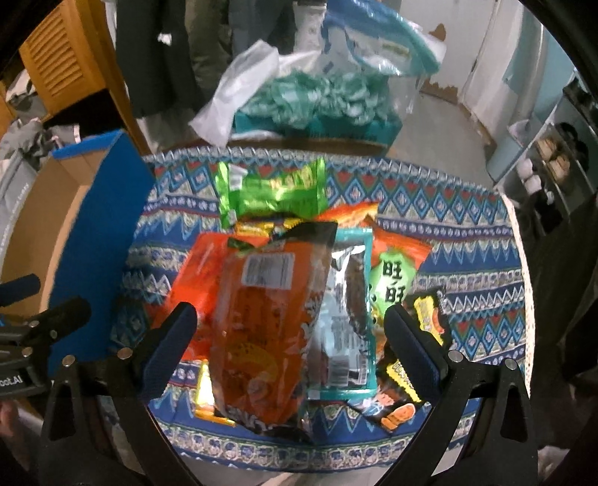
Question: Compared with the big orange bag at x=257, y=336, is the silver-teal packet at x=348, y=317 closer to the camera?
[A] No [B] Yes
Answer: A

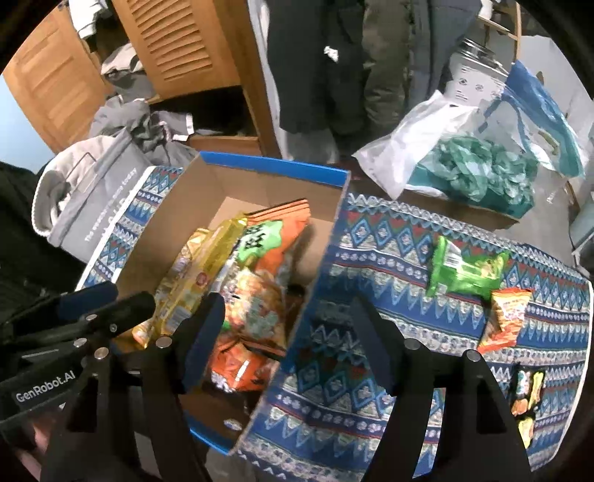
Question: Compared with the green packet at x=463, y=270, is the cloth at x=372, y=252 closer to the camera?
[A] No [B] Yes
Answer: A

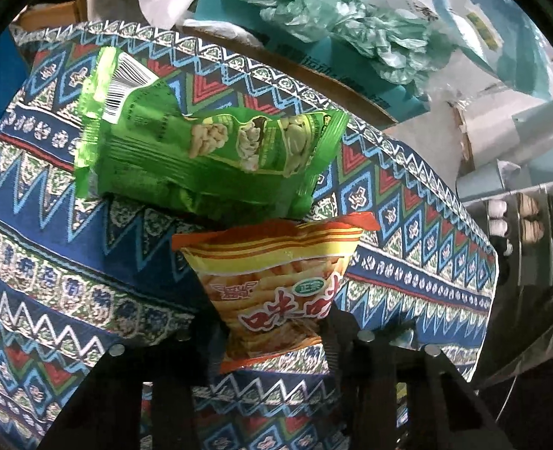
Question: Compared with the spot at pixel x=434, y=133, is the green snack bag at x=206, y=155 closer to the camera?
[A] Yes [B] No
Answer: A

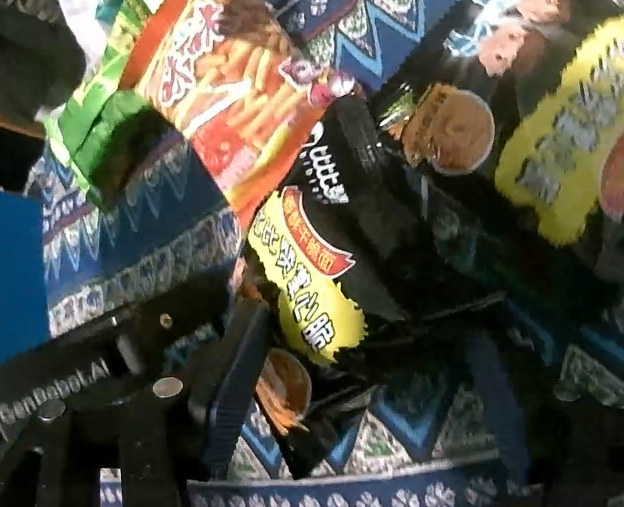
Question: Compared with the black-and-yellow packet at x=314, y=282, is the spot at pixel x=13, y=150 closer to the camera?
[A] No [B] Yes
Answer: A

